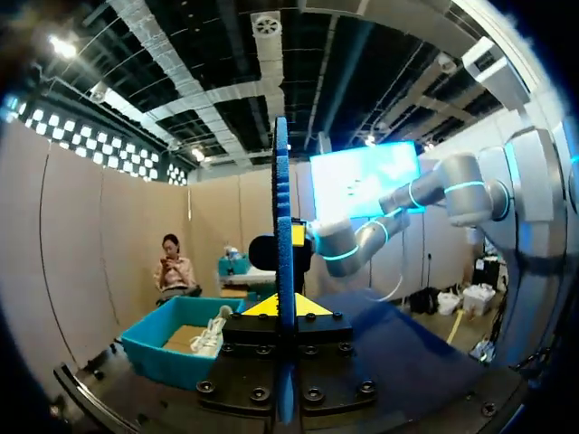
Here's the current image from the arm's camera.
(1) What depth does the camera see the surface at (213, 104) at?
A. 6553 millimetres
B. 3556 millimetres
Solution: B
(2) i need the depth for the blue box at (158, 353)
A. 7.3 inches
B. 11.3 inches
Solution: B
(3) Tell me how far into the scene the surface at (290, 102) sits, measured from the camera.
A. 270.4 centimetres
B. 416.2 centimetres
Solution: B
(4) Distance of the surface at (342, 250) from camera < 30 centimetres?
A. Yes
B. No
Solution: B
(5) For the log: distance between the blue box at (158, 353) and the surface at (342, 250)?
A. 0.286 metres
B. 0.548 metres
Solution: B
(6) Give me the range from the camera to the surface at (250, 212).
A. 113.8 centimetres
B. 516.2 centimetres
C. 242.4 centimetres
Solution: C
